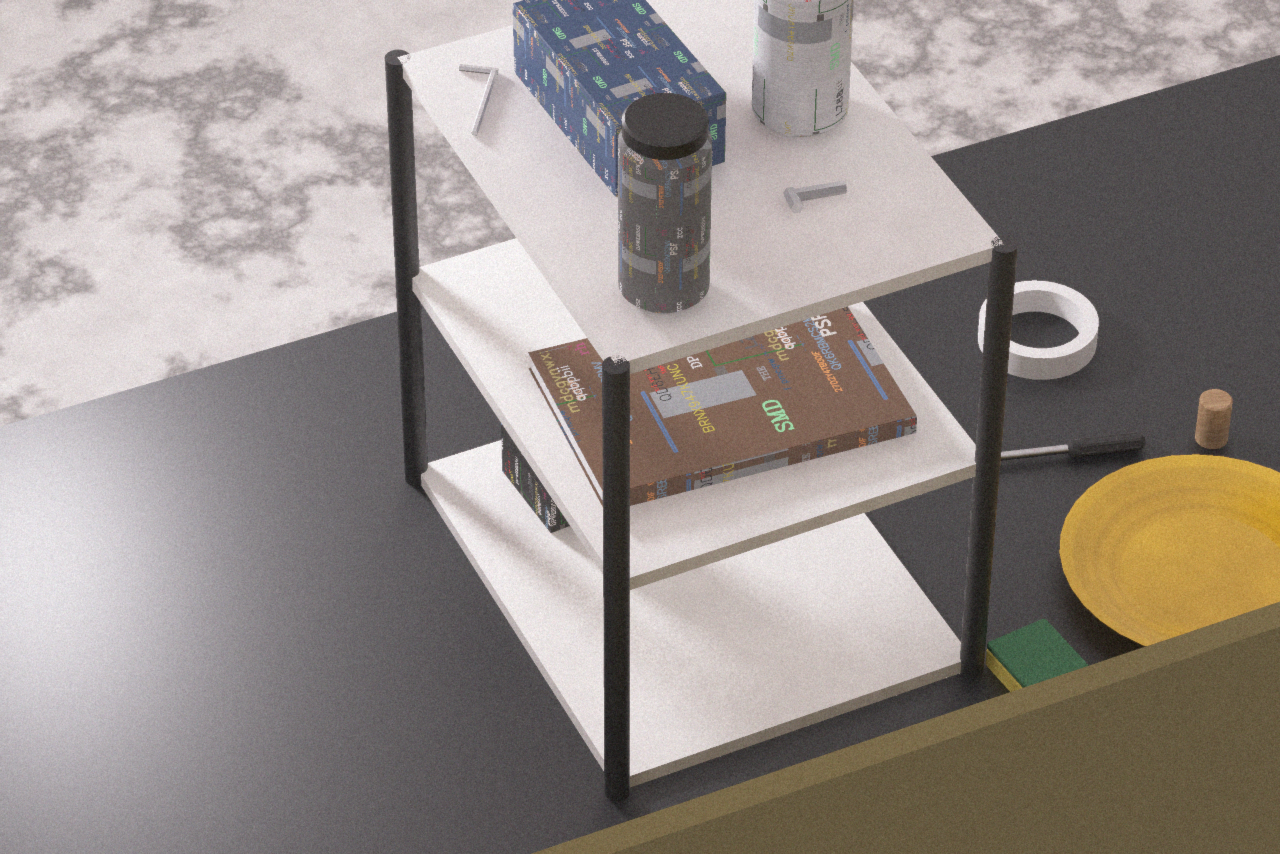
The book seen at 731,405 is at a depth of 3.2 meters.
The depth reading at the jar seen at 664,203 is 2.9 meters.
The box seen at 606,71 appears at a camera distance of 3.0 meters.
